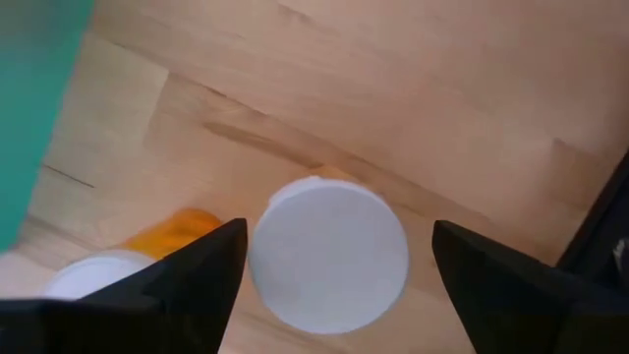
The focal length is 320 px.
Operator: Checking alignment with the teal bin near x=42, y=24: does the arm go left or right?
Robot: left
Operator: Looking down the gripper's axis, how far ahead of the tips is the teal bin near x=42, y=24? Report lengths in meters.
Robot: 0.063
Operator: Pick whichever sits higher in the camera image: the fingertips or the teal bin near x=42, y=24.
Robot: the teal bin near x=42, y=24
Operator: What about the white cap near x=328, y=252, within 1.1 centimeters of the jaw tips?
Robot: no
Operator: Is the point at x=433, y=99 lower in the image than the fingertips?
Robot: no
